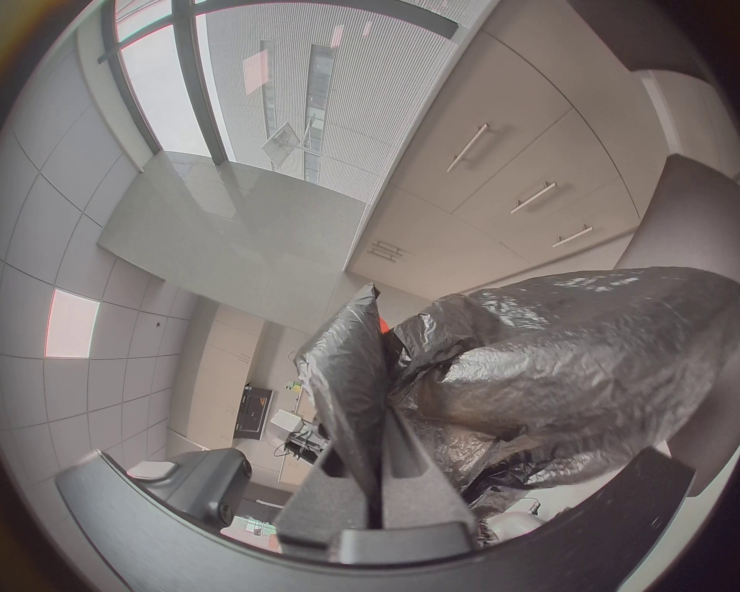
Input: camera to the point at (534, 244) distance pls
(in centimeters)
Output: 55.8 centimeters
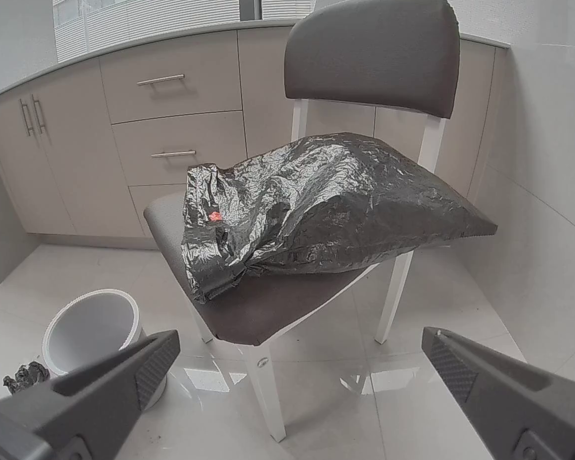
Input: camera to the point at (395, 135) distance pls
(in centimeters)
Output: 68.0 centimeters
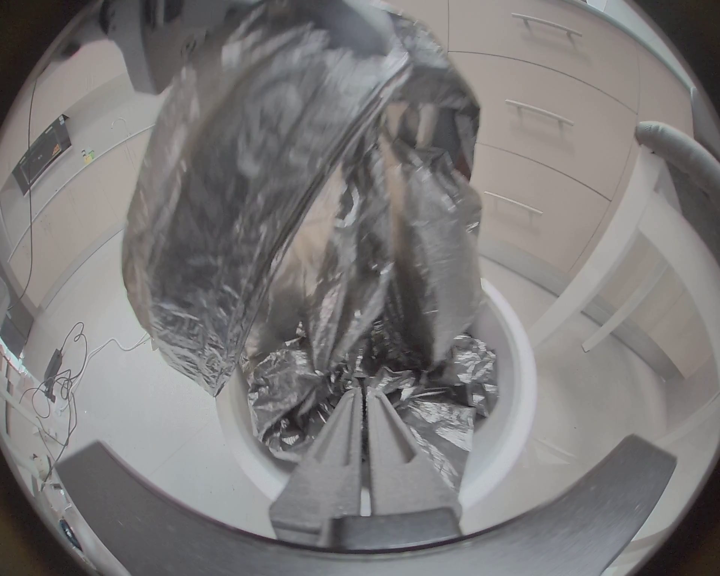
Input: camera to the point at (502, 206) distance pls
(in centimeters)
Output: 41.0 centimeters
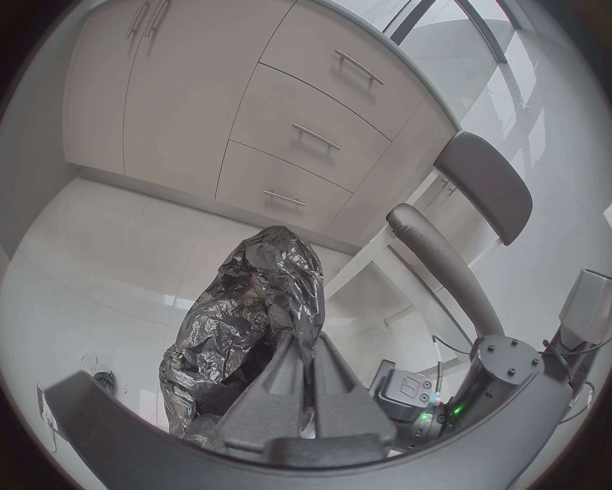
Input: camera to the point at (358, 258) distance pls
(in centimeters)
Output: 30.2 centimeters
